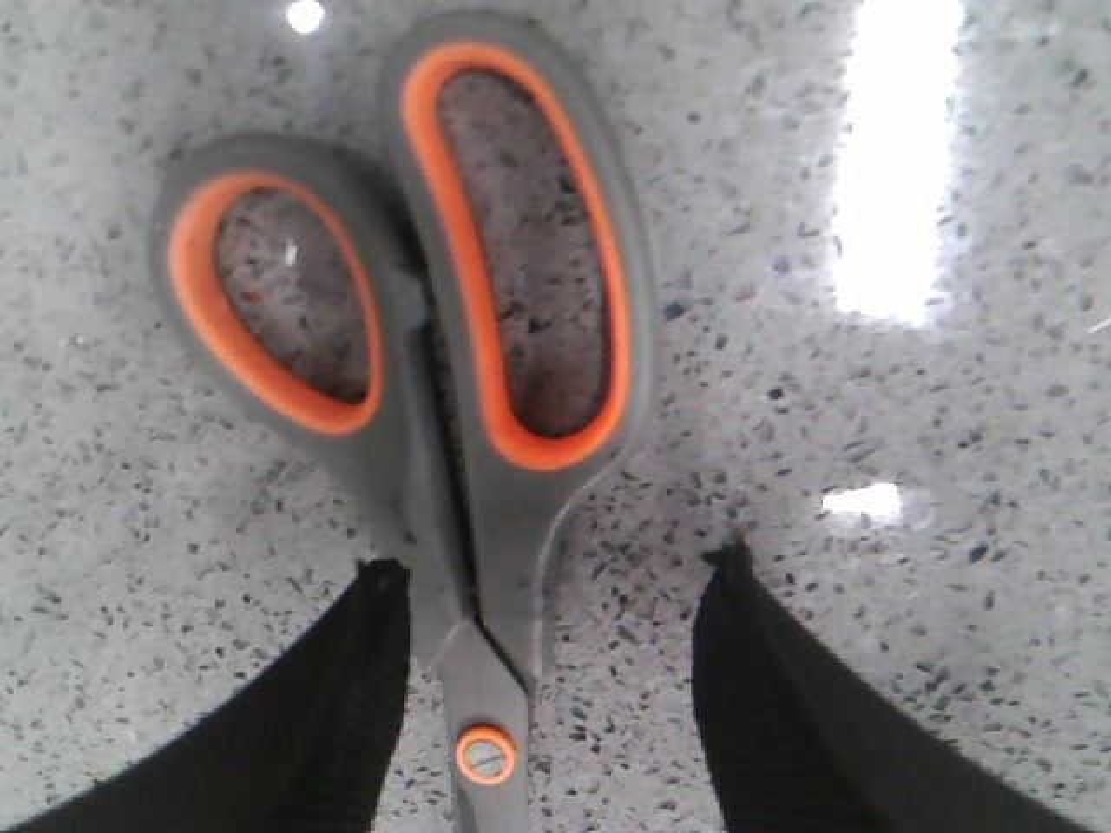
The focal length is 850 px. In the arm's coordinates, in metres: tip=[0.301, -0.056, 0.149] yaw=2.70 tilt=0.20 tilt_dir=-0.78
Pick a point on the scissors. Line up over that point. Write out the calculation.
Scissors: at (473, 521)
Spot straight below the gripper: (587, 519)
Gap right in the image ≈ -0.017 m
Gap up in the image ≈ 0.002 m
Image right, in the arm's axes = (cos(yaw), sin(yaw)) = (cos(2.70), sin(2.70)) = (-0.904, 0.427)
Image up, in the arm's axes = (-sin(yaw), cos(yaw)) = (-0.427, -0.904)
Move = gap right · image right + gap up · image up = -0.017 · (-0.904, 0.427) + 0.002 · (-0.427, -0.904) = (0.015, -0.009) m
New position = tip + move = (0.301, -0.056) + (0.015, -0.009) = (0.316, -0.065) m
Distance to move = √(0.015² + (-0.009)²) = 0.017 m
Lined up to begin with (within 0.02 m)? 0.017 < 0.02, so yes
